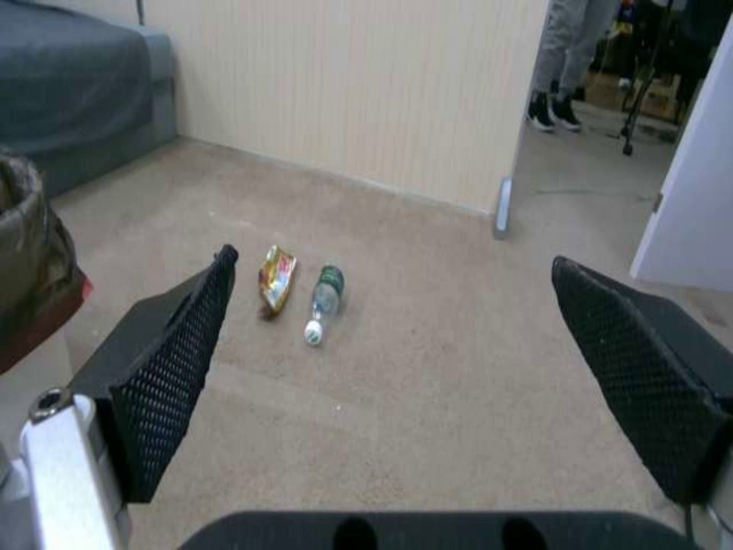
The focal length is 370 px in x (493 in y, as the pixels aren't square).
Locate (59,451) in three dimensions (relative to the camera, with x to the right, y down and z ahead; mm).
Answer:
(-51, 22, 62)

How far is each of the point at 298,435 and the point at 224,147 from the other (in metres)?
1.124

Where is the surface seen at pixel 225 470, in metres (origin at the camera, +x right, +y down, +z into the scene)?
(-0.204, 0.207, 0.533)

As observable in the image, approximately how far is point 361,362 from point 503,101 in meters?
0.843

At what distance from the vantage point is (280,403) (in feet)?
2.070

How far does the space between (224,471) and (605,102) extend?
436.2 centimetres

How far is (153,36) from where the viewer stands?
1.227 meters

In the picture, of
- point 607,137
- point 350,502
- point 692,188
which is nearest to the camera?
point 350,502

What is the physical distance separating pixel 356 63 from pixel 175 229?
69.3 cm

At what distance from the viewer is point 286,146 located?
139.5cm

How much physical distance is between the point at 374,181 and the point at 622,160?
1.681 m

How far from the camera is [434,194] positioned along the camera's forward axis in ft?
4.392

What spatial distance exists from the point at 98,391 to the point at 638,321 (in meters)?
0.114

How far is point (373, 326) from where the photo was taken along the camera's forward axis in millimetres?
807

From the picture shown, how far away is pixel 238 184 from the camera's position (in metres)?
1.238

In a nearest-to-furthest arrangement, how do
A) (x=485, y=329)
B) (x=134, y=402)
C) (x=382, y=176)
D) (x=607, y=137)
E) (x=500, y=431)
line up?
(x=134, y=402) < (x=500, y=431) < (x=485, y=329) < (x=382, y=176) < (x=607, y=137)

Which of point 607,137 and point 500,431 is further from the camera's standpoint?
point 607,137

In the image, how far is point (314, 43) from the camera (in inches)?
49.26

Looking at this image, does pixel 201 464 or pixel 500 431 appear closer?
pixel 201 464

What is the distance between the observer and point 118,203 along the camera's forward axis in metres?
1.043

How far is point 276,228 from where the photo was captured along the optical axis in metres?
1.059

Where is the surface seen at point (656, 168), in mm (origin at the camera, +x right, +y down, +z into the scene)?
(1632, -468, 2118)

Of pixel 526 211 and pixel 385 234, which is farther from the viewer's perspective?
pixel 526 211
